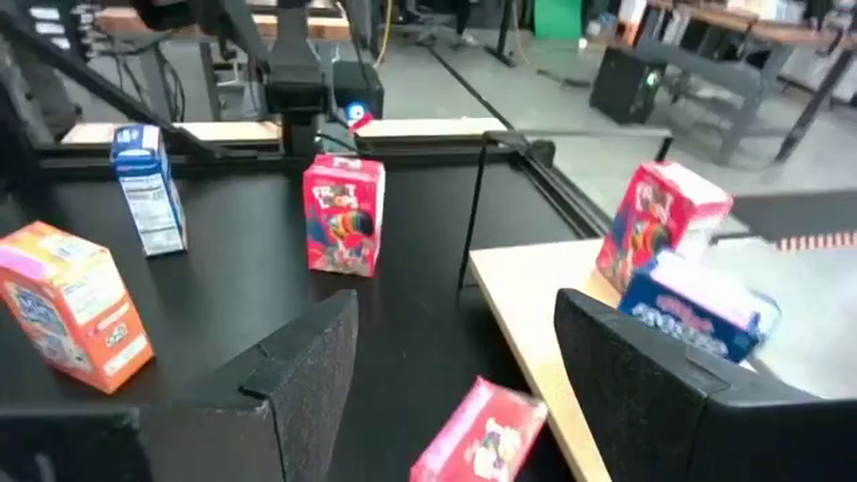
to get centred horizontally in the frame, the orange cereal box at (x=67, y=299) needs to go right.
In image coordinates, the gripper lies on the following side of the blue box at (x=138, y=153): right.
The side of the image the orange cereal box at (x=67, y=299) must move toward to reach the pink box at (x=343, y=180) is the right.
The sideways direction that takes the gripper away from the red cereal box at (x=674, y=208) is left.
